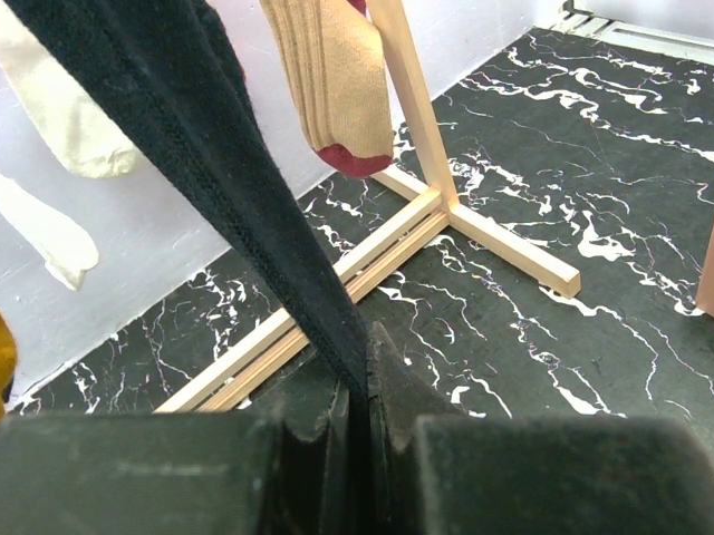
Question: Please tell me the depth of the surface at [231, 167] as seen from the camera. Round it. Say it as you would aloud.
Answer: seven centimetres

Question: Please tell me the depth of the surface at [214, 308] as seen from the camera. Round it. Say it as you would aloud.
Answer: forty-nine centimetres

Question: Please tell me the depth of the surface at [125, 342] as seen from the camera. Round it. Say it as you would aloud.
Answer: fifty centimetres

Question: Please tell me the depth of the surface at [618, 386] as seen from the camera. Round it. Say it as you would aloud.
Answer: thirty centimetres

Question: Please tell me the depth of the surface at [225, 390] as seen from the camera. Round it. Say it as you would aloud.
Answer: thirty-nine centimetres

